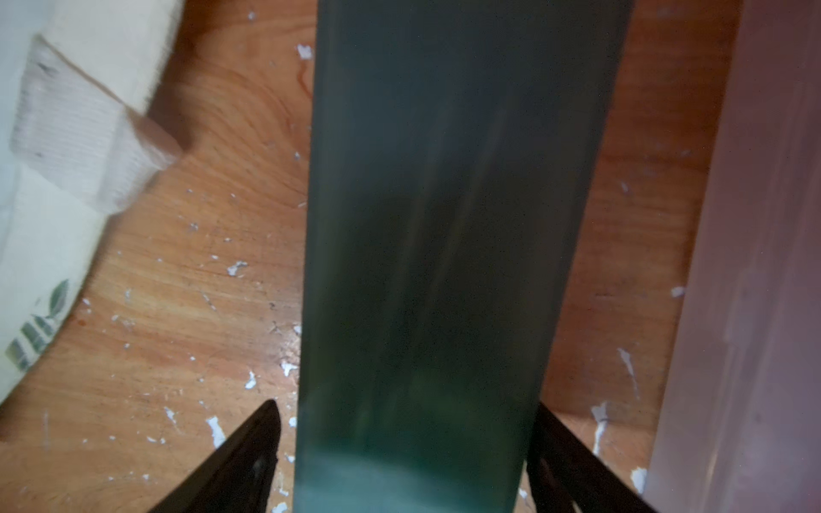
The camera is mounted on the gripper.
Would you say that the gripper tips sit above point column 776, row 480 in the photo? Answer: Yes.
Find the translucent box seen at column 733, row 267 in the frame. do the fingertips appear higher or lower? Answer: The fingertips are lower in the frame.
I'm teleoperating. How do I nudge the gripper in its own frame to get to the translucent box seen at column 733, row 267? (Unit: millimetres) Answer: Using the gripper's own axes, the move from the fingertips to the translucent box seen at column 733, row 267 is 97 millimetres to the right, 46 millimetres up and 12 millimetres forward.
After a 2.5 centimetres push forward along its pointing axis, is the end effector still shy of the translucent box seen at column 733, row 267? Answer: no
